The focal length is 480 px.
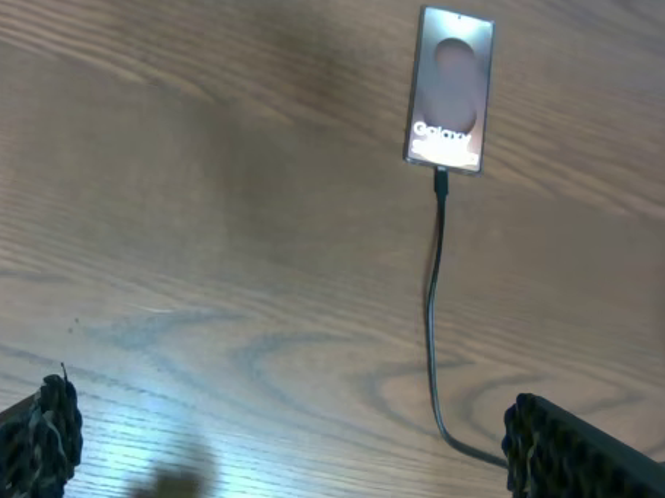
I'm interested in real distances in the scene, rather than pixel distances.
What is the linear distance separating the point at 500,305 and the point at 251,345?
24.0 cm

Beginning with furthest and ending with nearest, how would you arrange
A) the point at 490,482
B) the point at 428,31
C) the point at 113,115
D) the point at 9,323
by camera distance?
1. the point at 428,31
2. the point at 490,482
3. the point at 113,115
4. the point at 9,323

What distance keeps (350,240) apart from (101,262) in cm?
21.5

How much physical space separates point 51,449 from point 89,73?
1.294 feet

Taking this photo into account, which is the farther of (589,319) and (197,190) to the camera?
(589,319)

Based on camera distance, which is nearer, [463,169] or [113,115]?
[113,115]

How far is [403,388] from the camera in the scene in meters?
0.43

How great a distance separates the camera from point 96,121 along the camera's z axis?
0.39 meters

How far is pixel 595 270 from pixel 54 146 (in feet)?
1.71

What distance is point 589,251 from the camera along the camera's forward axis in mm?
495

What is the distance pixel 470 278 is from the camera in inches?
18.07

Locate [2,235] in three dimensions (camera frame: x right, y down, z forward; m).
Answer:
(-0.267, -0.011, 0.364)

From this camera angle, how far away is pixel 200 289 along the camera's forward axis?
397 millimetres

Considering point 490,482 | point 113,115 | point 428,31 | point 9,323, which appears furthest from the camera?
point 428,31

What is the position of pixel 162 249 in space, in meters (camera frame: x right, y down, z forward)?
(-0.144, 0.001, 0.393)

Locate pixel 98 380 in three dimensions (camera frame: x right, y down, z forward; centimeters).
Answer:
(-18.9, 10.7, 36.9)

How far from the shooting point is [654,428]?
488mm

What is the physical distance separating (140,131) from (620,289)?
49.0 centimetres

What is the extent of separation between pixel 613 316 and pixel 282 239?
343 millimetres

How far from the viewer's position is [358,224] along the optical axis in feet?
1.44

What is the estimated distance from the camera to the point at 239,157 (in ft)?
1.37

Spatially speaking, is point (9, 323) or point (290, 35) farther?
point (290, 35)

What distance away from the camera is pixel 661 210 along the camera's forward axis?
20.58 inches
